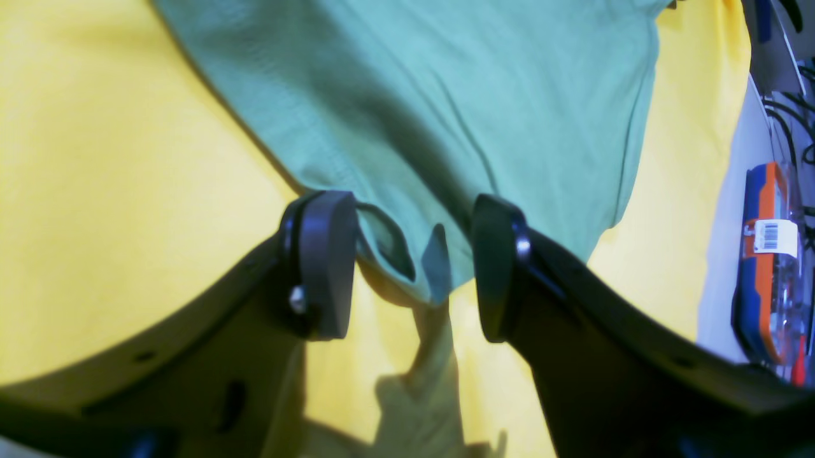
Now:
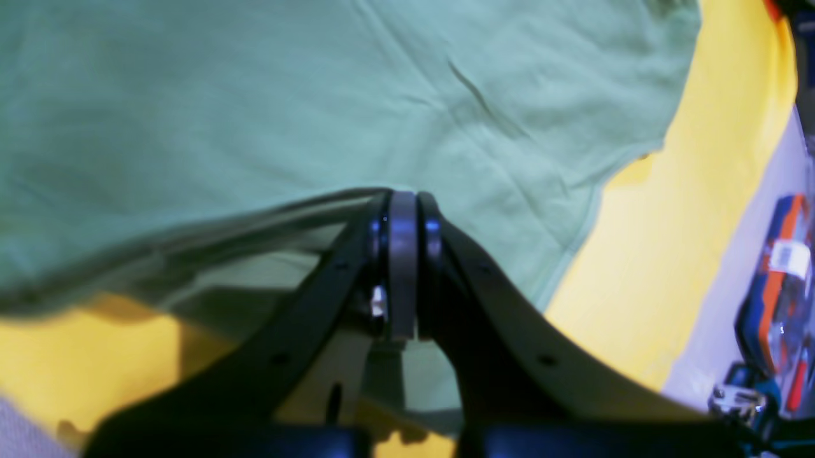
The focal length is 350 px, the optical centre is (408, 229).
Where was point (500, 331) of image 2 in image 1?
on the gripper
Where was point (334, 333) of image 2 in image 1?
on the gripper
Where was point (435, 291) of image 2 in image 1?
on the gripper
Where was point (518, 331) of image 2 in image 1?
on the gripper
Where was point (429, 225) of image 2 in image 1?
on the gripper
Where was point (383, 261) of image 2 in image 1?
on the gripper
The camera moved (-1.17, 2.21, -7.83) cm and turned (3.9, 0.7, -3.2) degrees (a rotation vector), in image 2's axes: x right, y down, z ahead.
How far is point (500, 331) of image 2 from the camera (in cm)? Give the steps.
Match in image 1: it moves with the camera, so can't triangulate
Depth by eye: about 6.3 cm
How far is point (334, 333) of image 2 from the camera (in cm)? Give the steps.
Match in image 1: it moves with the camera, so can't triangulate
Depth by eye: about 6.6 cm
